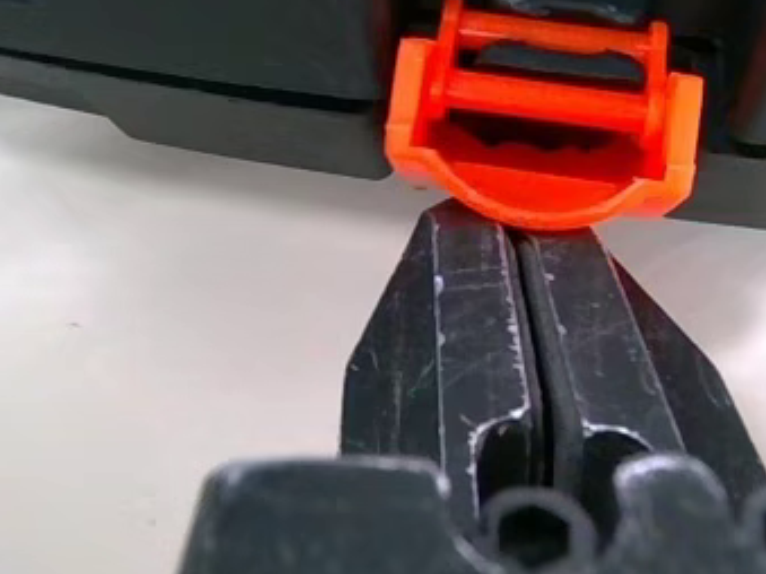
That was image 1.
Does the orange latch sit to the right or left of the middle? right
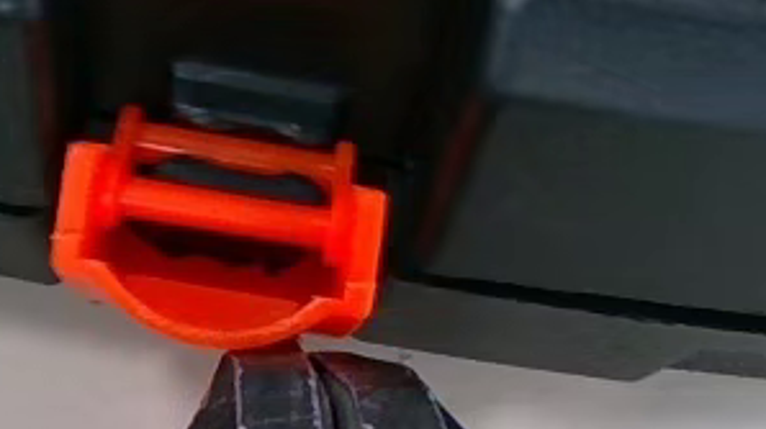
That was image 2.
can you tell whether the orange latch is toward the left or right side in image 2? left
